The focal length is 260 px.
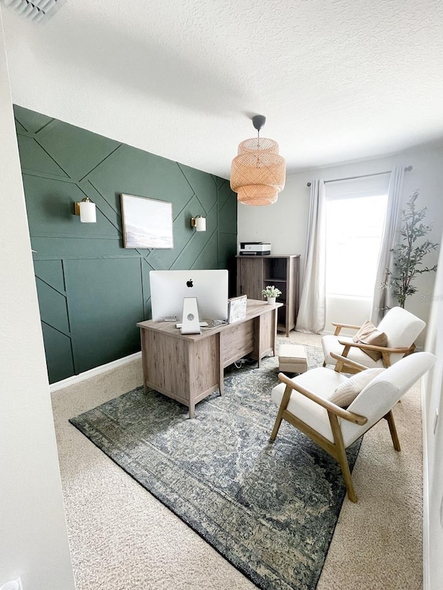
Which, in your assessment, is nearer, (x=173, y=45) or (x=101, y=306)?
(x=173, y=45)

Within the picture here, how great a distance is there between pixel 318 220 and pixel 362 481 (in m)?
3.54

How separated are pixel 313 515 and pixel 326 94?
3.00m

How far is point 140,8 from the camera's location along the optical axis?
141 centimetres

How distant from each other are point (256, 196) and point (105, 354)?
2512 mm

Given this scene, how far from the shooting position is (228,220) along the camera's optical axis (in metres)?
4.95

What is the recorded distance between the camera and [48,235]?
2599 millimetres

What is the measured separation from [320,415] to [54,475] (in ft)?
4.64

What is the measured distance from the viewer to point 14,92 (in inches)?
83.2

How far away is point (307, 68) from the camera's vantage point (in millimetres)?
1845

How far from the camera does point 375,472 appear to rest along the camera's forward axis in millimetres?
1679

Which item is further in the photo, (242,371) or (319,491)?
(242,371)

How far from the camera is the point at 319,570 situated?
1.17 metres

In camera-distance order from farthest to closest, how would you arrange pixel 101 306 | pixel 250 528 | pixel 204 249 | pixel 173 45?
pixel 204 249
pixel 101 306
pixel 173 45
pixel 250 528

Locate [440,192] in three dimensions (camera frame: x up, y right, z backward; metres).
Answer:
(1.32, 2.82, -3.32)

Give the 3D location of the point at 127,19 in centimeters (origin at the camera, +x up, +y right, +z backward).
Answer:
(155, -53, -148)

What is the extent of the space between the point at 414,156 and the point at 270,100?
2.44m

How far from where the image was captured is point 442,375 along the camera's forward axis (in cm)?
150

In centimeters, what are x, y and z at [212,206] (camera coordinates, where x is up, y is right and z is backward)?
(155, -15, -454)

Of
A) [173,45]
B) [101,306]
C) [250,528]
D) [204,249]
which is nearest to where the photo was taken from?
[250,528]

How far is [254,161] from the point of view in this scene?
7.43ft

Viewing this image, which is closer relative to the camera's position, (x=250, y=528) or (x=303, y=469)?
(x=250, y=528)

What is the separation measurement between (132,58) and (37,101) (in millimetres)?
1123
